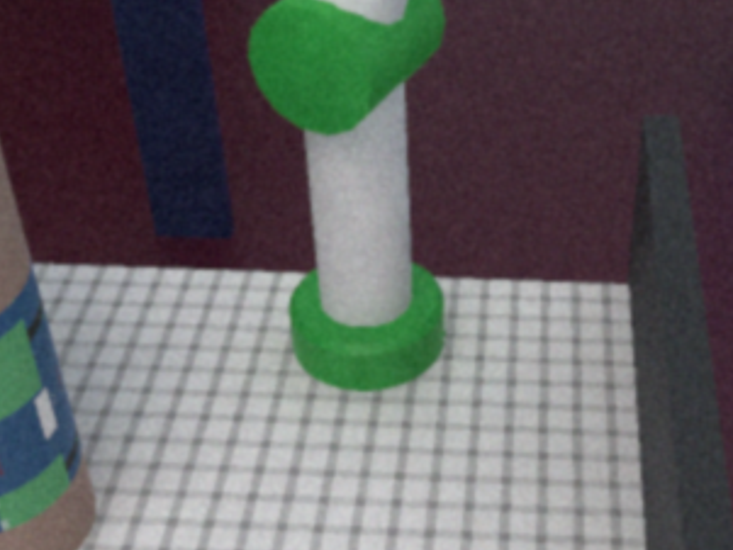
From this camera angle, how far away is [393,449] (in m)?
0.68

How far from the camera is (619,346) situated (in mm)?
728

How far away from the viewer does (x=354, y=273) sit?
0.68 m

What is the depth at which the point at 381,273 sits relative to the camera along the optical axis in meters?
0.68

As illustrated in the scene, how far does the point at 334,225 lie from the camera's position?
2.172 feet

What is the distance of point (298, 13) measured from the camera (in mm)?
578
